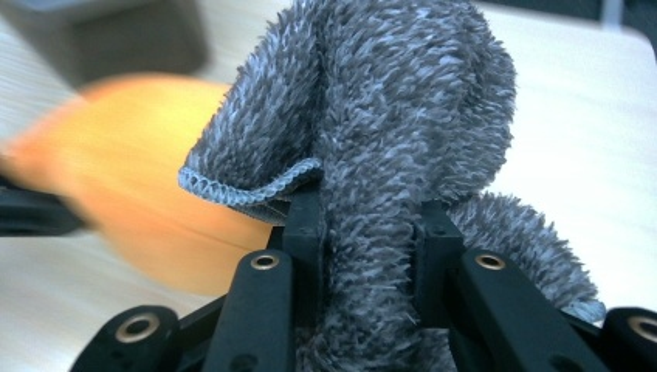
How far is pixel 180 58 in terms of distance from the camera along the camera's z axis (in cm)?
31.1

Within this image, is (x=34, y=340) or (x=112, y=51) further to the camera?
(x=112, y=51)

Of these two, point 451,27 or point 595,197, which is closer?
point 451,27

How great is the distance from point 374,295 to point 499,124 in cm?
6.1

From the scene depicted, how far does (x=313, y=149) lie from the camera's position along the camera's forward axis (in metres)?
0.093

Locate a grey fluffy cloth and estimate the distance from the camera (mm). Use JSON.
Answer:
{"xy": [388, 140], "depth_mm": 79}

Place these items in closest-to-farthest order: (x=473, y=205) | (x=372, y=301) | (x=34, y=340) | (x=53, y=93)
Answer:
(x=372, y=301), (x=473, y=205), (x=34, y=340), (x=53, y=93)

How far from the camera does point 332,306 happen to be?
79 mm

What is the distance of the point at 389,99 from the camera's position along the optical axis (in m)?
0.079

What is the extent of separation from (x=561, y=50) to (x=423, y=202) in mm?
360

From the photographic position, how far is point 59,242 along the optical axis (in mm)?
233

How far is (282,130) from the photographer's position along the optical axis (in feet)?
0.289

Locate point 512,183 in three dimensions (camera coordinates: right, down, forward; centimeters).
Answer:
(13.8, -0.2, 25.2)

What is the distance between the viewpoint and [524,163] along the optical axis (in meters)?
0.262

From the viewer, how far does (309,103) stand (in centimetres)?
8.8

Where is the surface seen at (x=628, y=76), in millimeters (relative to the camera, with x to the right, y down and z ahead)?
(284, -103, 317)

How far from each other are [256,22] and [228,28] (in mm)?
32

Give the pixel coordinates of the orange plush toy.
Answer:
(132, 179)

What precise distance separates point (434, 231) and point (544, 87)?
0.311 meters
